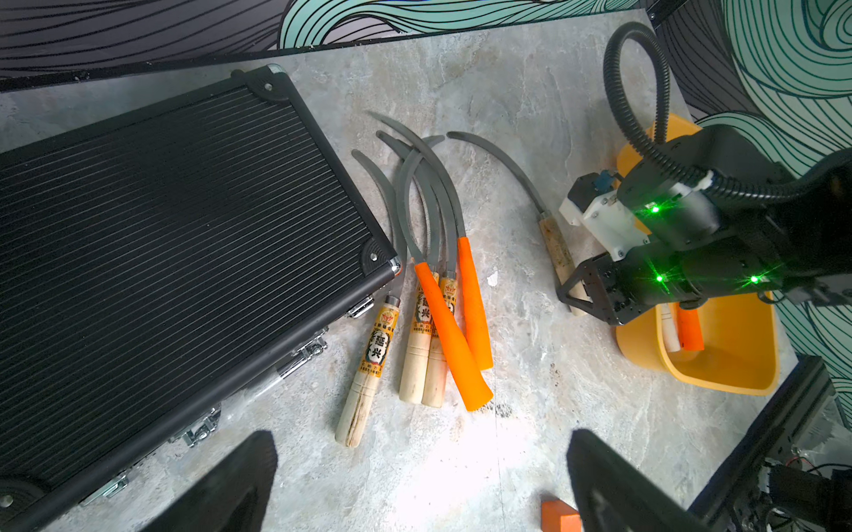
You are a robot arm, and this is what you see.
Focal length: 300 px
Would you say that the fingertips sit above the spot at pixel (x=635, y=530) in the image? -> Yes.
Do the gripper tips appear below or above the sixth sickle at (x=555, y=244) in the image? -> In the image, the gripper tips are below the sixth sickle at (x=555, y=244).
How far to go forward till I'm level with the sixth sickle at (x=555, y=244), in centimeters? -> 30.7 cm.
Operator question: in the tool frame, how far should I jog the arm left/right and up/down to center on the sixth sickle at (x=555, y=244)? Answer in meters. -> You'd move 0.180 m right and 0.063 m down.
